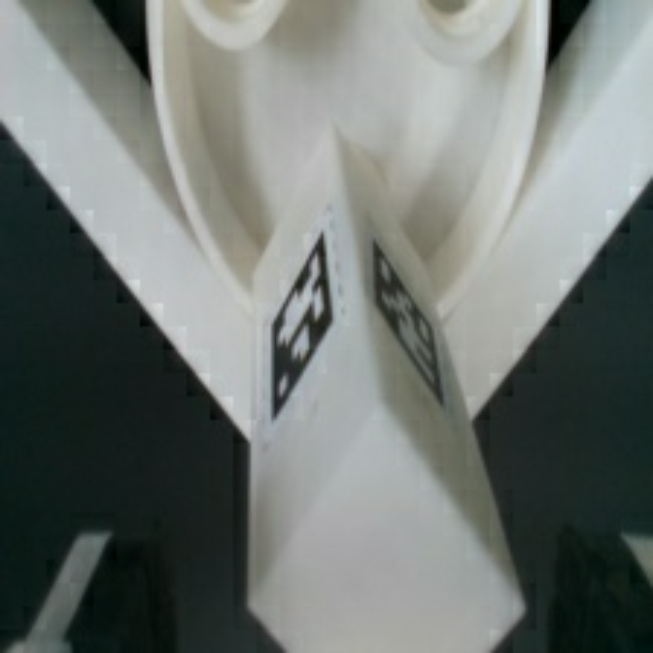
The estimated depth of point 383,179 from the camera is 14.9 cm.
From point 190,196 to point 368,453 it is 8.1 cm.
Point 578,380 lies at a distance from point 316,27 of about 11.9 cm.
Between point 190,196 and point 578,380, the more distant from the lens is point 578,380.
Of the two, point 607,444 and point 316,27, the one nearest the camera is point 316,27.
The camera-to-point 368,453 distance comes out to 7.6 cm.
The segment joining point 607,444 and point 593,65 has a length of 9.1 cm.
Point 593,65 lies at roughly 12.5 cm from the camera.
